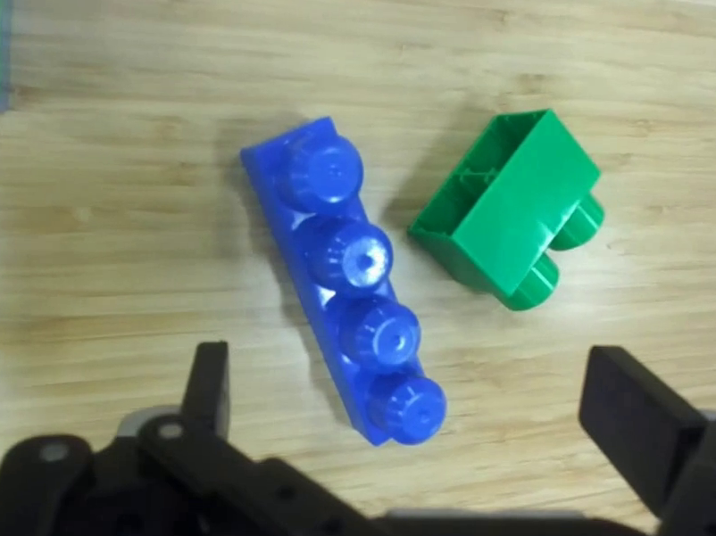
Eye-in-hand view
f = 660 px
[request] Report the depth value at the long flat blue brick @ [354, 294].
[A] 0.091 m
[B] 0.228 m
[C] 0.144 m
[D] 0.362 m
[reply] [B] 0.228 m
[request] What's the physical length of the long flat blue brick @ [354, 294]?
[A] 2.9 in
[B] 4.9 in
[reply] [B] 4.9 in
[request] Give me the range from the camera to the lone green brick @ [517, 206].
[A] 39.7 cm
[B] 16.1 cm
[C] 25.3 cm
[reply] [C] 25.3 cm
